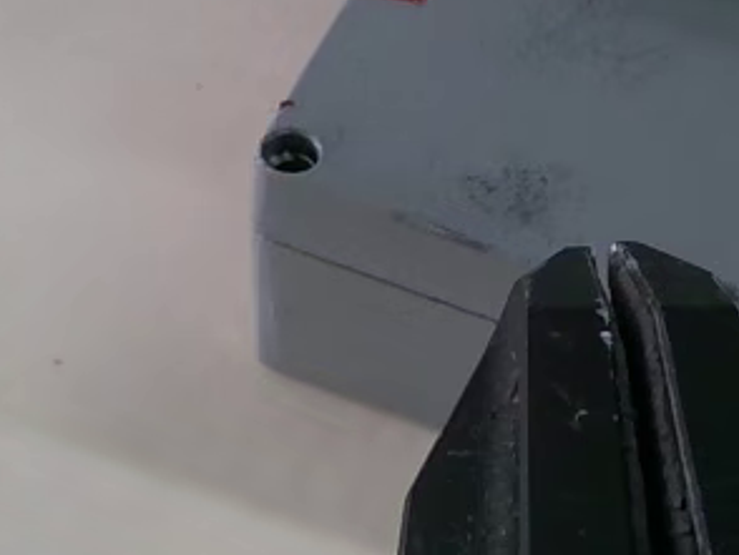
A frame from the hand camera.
The actual distance between the spot at pixel (320, 104) and the grey lid at (536, 76) is close to 4 cm.
The actual distance between the spot at pixel (375, 465) and the spot at pixel (589, 352) is close to 11 cm.
The actual distance between the spot at pixel (18, 526) and the spot at pixel (642, 217) is close to 11 cm.
The actual distance between the spot at pixel (453, 450) and the spot at pixel (395, 66) is close to 9 cm.
The picture puts the grey lid at (536, 76) at a depth of 15 cm.
The range from the camera to the spot at pixel (642, 217) is 14 cm.
By my estimate, the spot at pixel (320, 104) is 15 cm from the camera.
